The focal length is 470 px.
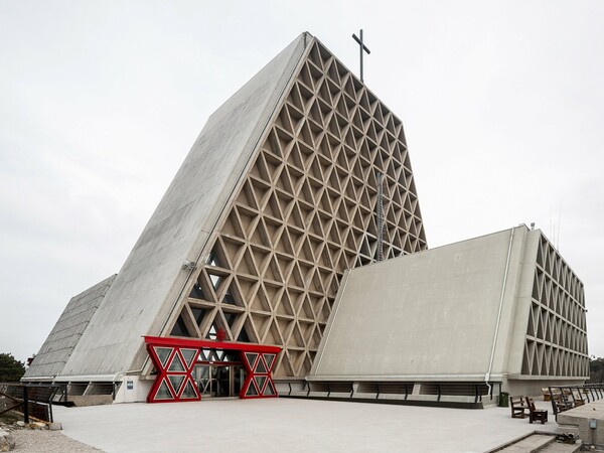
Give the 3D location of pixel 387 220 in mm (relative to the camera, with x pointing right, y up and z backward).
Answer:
(7521, 490, -41938)

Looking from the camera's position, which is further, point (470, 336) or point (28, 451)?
point (470, 336)

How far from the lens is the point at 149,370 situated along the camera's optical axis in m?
21.7

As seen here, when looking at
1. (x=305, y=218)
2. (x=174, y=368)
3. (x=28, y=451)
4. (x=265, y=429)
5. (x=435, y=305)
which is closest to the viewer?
(x=28, y=451)

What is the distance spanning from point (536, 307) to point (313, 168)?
17241 millimetres

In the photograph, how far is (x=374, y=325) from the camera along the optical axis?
28.5m

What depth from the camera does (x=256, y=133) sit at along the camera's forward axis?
97.4ft

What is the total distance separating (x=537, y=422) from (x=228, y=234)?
1813 centimetres

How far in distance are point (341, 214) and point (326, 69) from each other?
445 inches

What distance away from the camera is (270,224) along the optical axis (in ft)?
99.4

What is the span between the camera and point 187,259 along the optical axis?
24422mm

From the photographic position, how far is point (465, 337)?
76.6ft

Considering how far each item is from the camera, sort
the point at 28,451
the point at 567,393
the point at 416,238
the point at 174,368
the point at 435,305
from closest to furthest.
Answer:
1. the point at 28,451
2. the point at 567,393
3. the point at 174,368
4. the point at 435,305
5. the point at 416,238

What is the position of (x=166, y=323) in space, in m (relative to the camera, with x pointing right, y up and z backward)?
(-6.54, -4.69, -22.92)

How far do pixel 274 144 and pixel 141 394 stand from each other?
17084 mm

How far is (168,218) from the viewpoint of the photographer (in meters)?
31.2

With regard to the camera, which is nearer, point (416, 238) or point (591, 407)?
point (591, 407)

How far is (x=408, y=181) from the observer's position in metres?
47.2

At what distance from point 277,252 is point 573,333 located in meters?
23.7

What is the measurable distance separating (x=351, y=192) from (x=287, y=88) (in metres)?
10.1

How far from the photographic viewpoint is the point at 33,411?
42.5 ft

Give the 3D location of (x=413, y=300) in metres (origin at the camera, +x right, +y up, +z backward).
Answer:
(6.46, -4.30, -27.56)
